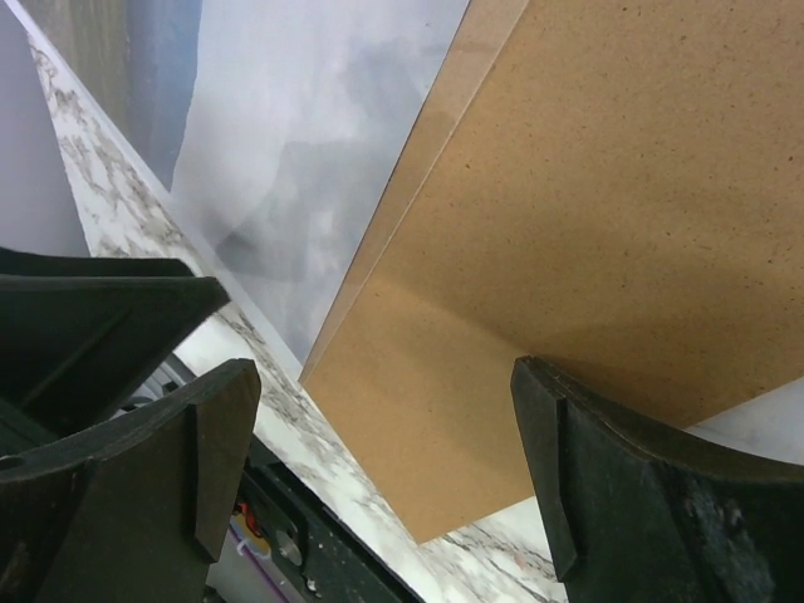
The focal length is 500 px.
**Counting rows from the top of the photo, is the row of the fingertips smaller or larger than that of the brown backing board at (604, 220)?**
Larger

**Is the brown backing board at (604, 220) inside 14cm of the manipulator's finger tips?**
Yes

